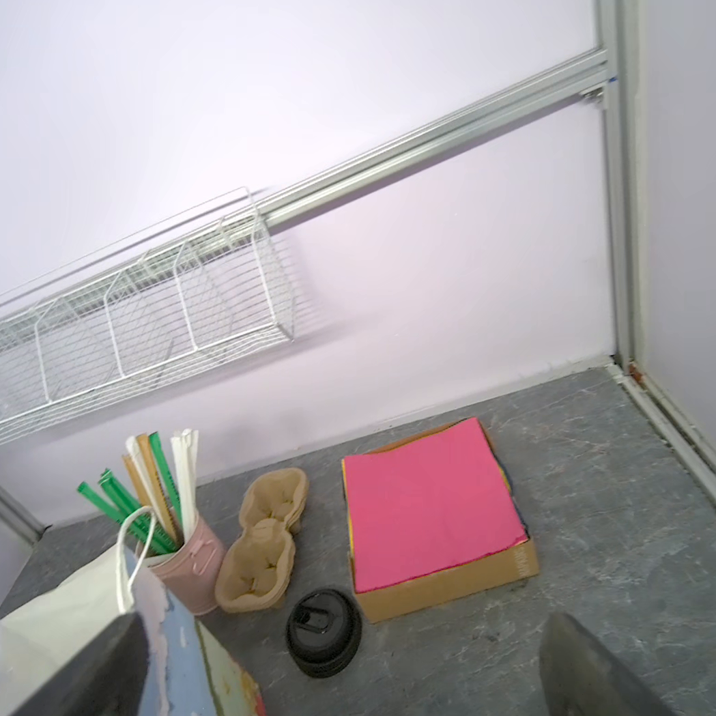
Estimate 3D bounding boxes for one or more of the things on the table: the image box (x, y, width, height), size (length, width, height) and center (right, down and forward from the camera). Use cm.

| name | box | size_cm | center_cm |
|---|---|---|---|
| black plastic cup lid | [286, 588, 76, 89] | [8.0, 7.7, 3.6] | [-3.7, 30.2, 52.5] |

